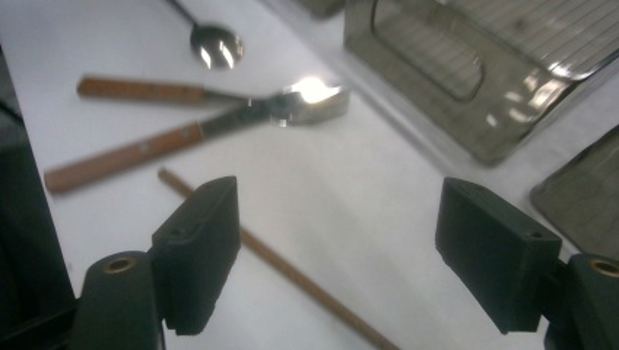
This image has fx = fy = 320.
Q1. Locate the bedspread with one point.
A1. I can't find the bedspread in this picture.

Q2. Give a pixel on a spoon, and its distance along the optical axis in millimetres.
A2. (215, 40), 261 millimetres

